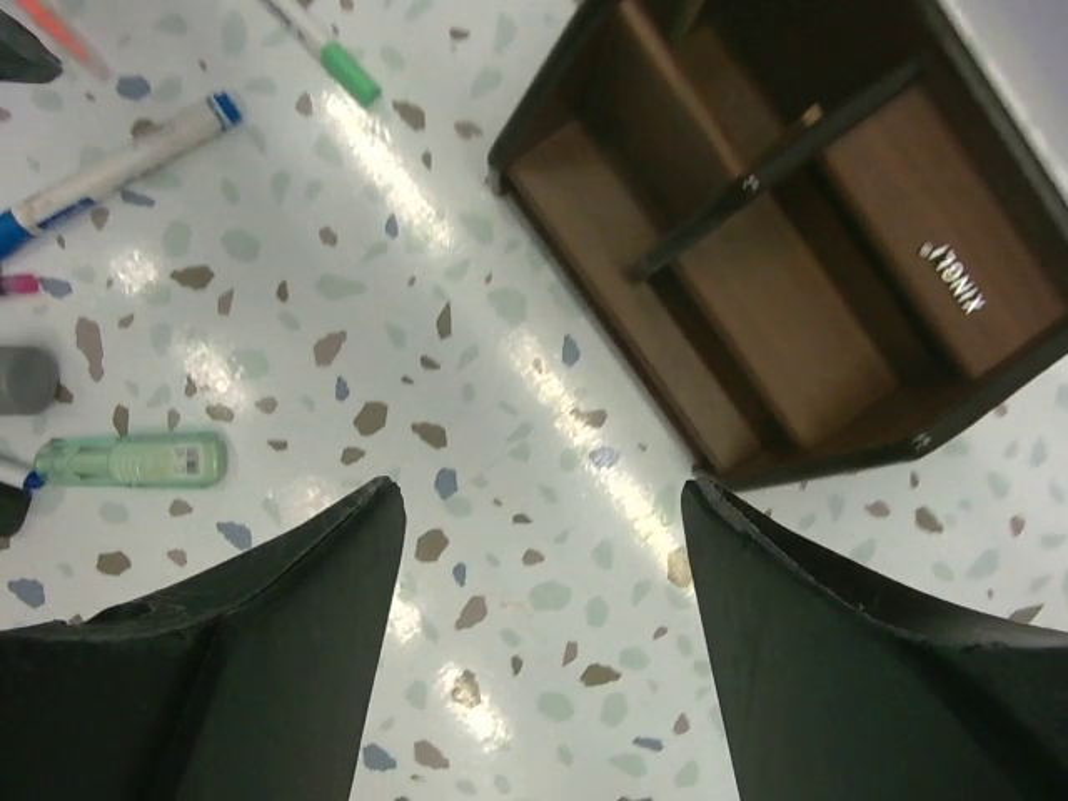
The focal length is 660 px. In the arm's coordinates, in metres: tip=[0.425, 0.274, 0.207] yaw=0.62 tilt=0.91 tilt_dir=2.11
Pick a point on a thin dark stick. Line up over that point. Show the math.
Thin dark stick: at (776, 167)
Spot straight below the gripper: (509, 458)
Offset right in the picture ≈ 0.079 m
Offset up in the picture ≈ 0.097 m
Picture right, in the arm's axes = (cos(yaw), sin(yaw)) = (cos(0.62), sin(0.62)) = (0.814, 0.581)
Picture up, in the arm's axes = (-sin(yaw), cos(yaw)) = (-0.581, 0.814)
Move = offset right · picture right + offset up · picture up = 0.079 · (0.814, 0.581) + 0.097 · (-0.581, 0.814) = (0.008, 0.125) m
Goal = tip + move = (0.425, 0.274) + (0.008, 0.125) = (0.433, 0.399) m
Distance to move = √(0.008² + 0.125²) = 0.125 m
Already lined up (within 0.02 m)? 0.125 ≥ 0.02, so no
